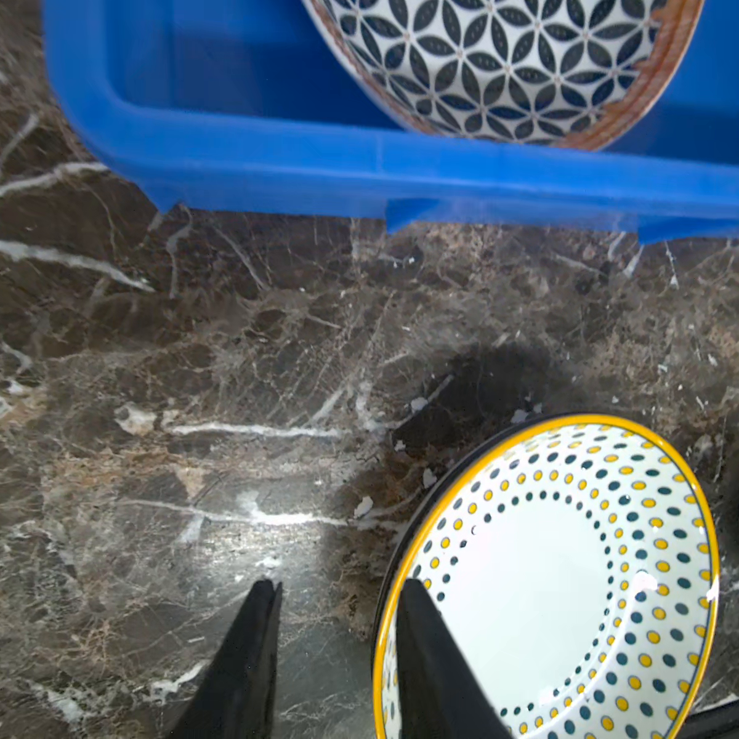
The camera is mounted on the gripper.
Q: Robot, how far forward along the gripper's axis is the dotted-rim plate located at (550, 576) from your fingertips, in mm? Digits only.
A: 97
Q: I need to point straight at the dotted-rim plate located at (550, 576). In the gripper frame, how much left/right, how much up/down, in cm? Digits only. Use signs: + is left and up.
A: [-12.2, -11.3]
